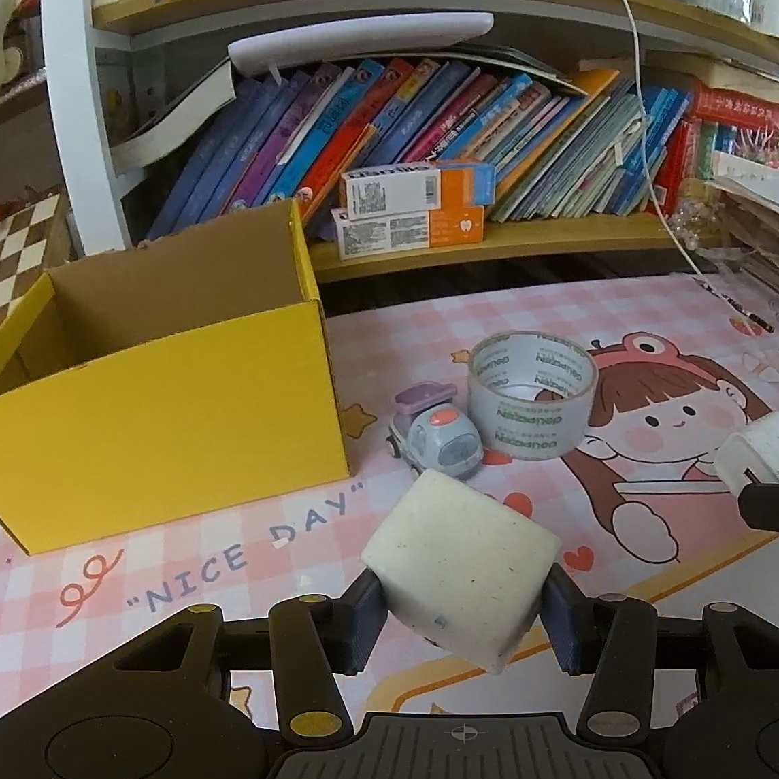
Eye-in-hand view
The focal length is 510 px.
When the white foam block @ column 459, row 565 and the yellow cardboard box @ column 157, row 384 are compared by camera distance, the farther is the yellow cardboard box.
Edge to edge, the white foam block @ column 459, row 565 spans five centimetres.
